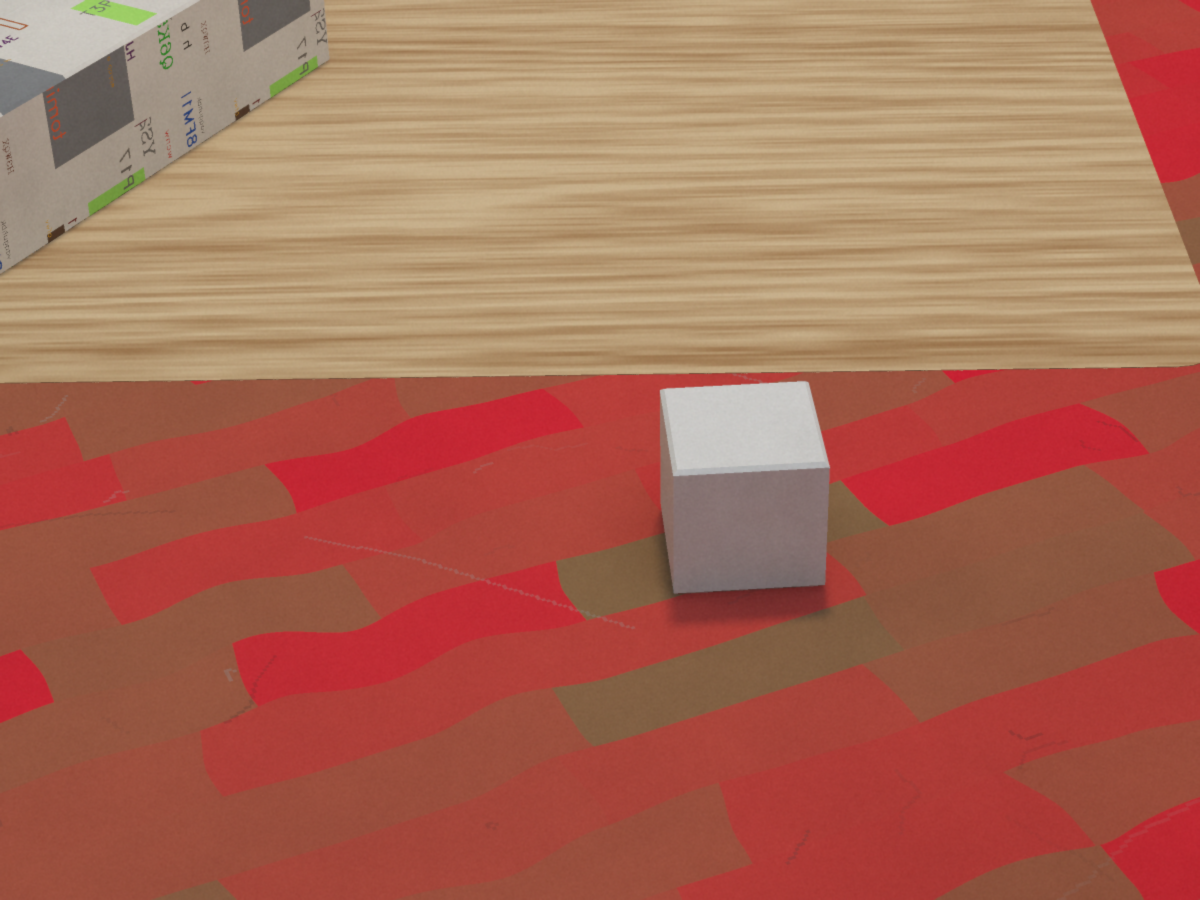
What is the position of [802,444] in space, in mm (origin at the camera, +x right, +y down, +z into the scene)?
(37, -1, 438)

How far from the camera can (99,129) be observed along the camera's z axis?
565 millimetres

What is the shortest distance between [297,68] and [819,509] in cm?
24.8

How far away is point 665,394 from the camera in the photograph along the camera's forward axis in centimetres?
45.3

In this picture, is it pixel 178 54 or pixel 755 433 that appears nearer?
pixel 755 433

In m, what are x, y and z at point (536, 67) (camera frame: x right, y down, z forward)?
(-0.017, -0.100, 0.633)

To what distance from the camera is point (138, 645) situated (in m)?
0.440

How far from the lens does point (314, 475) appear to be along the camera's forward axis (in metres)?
0.483

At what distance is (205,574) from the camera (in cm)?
45.7

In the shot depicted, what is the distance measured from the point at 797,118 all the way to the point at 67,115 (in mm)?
179

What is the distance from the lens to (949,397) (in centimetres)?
50.1

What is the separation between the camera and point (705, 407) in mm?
449

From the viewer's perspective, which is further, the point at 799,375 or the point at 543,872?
the point at 799,375

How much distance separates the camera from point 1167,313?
1.726 feet

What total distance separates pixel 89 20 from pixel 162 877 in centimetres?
25.6

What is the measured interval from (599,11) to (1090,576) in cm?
27.1

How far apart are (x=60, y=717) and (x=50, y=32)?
208mm

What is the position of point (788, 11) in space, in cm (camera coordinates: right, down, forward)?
(5.1, -11.9, 65.9)

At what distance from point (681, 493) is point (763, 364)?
0.277 ft

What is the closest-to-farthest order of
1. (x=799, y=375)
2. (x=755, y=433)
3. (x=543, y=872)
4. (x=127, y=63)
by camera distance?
(x=543, y=872) → (x=755, y=433) → (x=799, y=375) → (x=127, y=63)

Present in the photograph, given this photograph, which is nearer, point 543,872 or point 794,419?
point 543,872

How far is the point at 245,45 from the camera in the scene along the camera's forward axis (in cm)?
60.5

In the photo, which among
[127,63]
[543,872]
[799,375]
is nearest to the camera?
[543,872]
